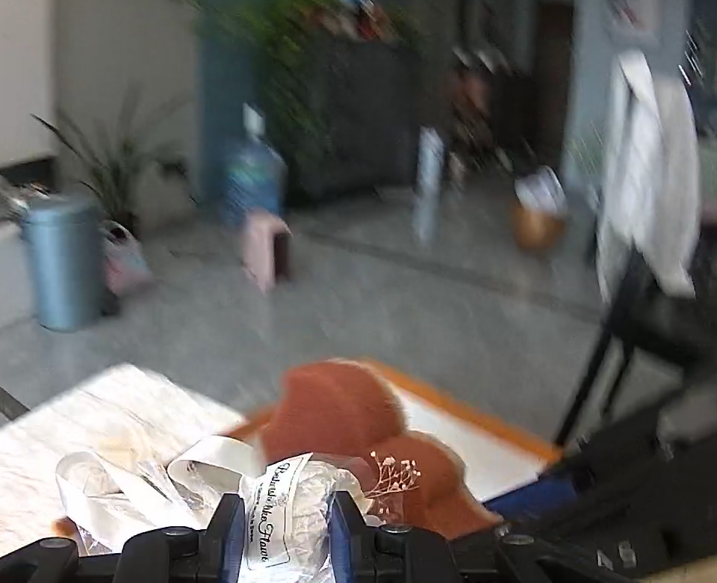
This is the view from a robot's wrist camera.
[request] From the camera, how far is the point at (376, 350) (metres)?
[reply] 1.60
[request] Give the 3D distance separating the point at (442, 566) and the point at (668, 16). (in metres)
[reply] 4.36
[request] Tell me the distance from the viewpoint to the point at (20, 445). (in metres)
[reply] 0.48
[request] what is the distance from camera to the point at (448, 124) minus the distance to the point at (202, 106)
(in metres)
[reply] 1.88
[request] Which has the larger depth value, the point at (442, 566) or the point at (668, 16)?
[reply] point at (668, 16)
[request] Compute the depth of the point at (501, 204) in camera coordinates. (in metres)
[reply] 3.43
